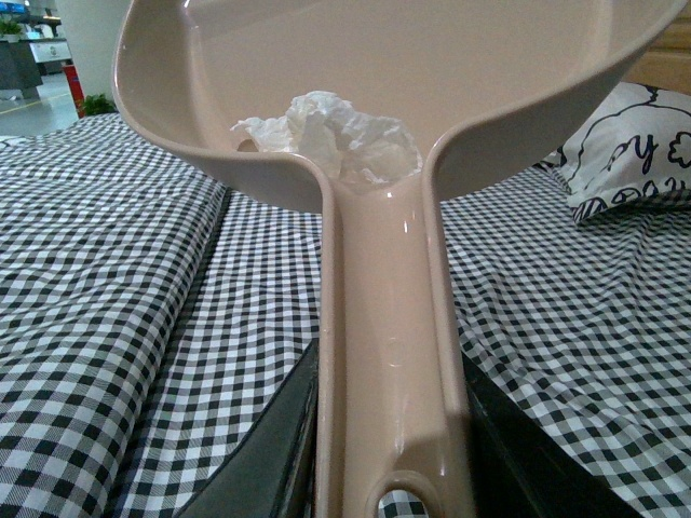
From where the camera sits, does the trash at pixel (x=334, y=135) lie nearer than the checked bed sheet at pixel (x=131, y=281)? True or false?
true

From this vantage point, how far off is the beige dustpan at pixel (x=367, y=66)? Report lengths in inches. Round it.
8 inches

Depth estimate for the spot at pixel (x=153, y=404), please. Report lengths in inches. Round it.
16 inches

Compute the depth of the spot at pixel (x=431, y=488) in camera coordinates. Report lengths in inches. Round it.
3 inches

